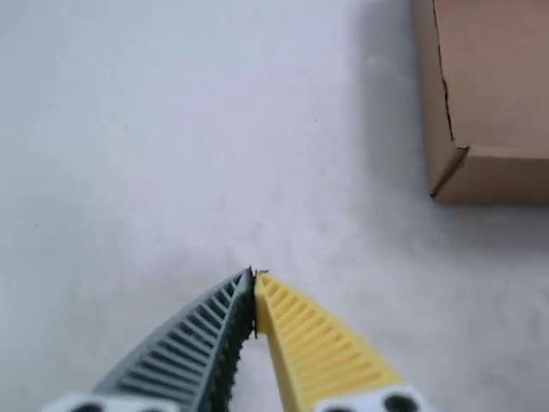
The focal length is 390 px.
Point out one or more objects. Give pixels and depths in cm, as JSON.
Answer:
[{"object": "cardboard box", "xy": [489, 103], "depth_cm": 19.2}]

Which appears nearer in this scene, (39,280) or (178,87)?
(39,280)

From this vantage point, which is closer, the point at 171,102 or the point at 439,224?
the point at 439,224

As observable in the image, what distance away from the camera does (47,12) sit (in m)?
0.256

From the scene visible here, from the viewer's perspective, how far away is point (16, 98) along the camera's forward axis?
0.744 feet

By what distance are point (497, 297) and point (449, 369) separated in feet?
0.117

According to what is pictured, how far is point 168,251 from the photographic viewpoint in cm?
17.9

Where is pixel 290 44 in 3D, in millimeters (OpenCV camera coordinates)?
(8, -94, 225)

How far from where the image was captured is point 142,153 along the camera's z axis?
0.666 ft

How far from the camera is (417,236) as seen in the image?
6.74 inches

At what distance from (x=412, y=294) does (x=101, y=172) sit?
161mm

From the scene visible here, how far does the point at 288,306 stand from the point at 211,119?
12.7cm

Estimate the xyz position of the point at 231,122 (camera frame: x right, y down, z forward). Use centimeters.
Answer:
(-2.4, -4.5, 20.6)

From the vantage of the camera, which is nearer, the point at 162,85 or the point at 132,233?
the point at 132,233

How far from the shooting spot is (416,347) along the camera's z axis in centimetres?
15.3

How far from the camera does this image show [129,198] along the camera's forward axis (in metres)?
0.192

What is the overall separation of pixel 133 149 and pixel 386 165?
130mm

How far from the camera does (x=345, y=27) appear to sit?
22.6 centimetres
